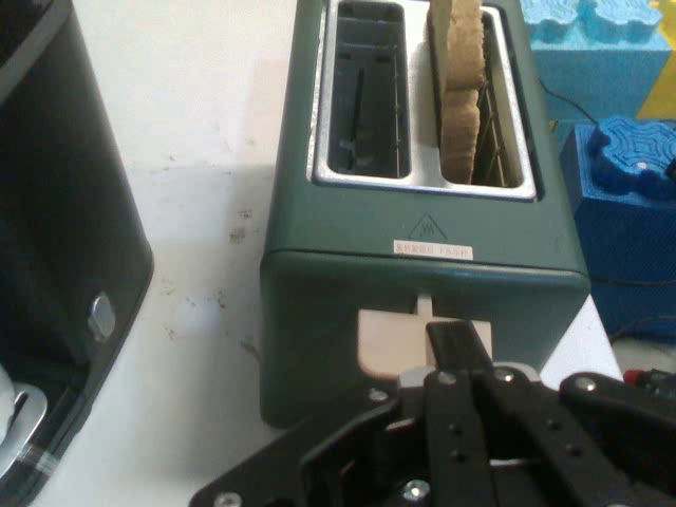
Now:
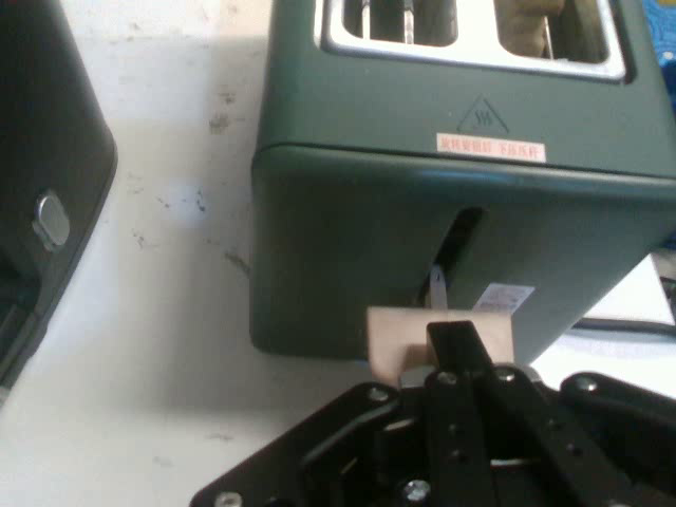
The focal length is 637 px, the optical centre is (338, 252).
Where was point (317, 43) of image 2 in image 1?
[308, 178]
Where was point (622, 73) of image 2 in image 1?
[533, 194]
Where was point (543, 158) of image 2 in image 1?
[471, 257]
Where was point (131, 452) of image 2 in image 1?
out of view
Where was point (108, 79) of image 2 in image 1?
[147, 202]
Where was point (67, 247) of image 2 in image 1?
[111, 339]
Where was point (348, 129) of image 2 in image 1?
[329, 238]
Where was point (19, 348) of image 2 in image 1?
[69, 423]
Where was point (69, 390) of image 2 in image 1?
[108, 460]
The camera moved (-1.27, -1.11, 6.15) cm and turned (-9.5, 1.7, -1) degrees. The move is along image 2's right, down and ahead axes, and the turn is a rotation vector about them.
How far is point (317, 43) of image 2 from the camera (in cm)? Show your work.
In image 1: (308, 178)
Lens distortion: small
With the camera's turn undone = (308, 178) rotated by (9.5, -1.7, 1) degrees = (290, 67)
Disparity in x = 290 − 317 = -27 px
Pixels from centre = 290 − 338 = -48 px
Depth = (focal length × move right − pixels from centre × move ahead) / disparity = (637 × (-1.27) − (-48) × 6.15) / (-27) = (-808.99 − (-295.2)) / (-27) = -513.79 / (-27) = 19.0 cm
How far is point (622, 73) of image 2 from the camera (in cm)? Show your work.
In image 1: (533, 194)
Lens distortion: small
With the camera's turn undone = (533, 194) rotated by (9.5, -1.7, 1) degrees = (520, 89)
Disparity in x = 520 − 622 = -102 px
Pixels from centre = 520 − 338 = 182 px
Depth = (focal length × move right − pixels from centre × move ahead) / disparity = (637 × (-1.27) − 182 × 6.15) / (-102) = (-808.99 − 1119.3) / (-102) = -1928.29 / (-102) = 18.9 cm
